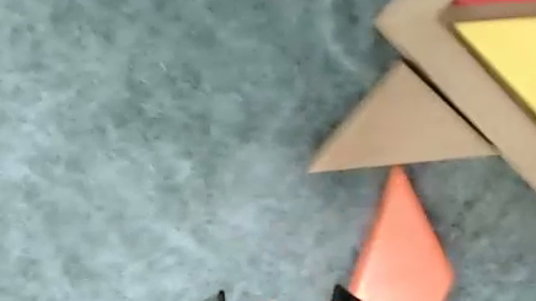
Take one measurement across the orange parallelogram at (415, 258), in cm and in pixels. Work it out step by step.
Real size ≈ 2.5 cm
Opposite edges: (365, 239), (452, 273)
Size in the image = sqrt((452 - 365)^2 + (273 - 239)^2) = 93 px
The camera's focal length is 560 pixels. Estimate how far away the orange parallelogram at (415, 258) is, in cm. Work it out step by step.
Distance from the camera = focal length * real size / size in the image = 560 * 2.5 / 93 = 15.1 cm
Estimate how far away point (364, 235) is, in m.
0.143
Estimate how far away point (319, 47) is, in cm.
12.5
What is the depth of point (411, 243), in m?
0.141
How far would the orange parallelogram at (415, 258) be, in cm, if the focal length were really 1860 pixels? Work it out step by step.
Distance from the camera = focal length * real size / size in the image = 1860 * 2.5 / 93 = 50.0 cm
